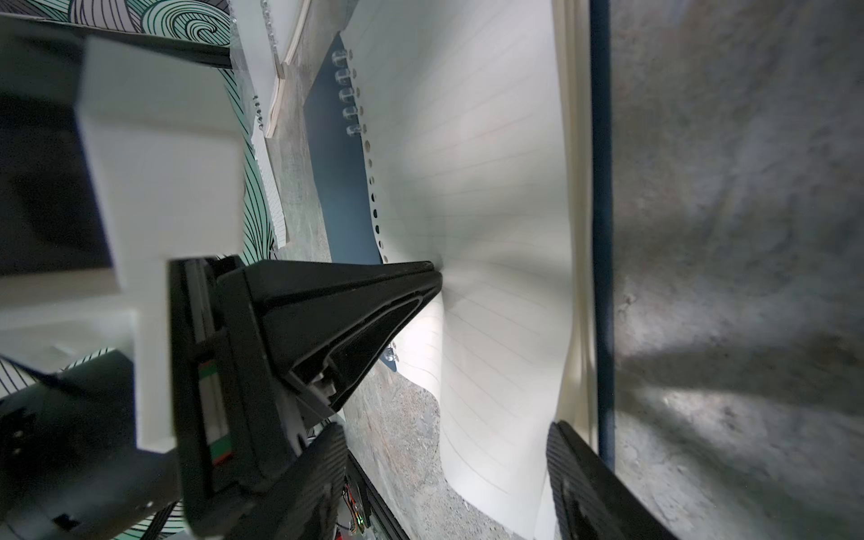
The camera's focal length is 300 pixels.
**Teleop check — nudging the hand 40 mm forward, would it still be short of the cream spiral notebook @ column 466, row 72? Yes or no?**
yes

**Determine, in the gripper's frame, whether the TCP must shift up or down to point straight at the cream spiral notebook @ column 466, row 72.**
up

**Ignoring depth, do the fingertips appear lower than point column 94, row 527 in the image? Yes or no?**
no

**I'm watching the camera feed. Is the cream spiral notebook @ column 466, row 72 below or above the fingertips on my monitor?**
above

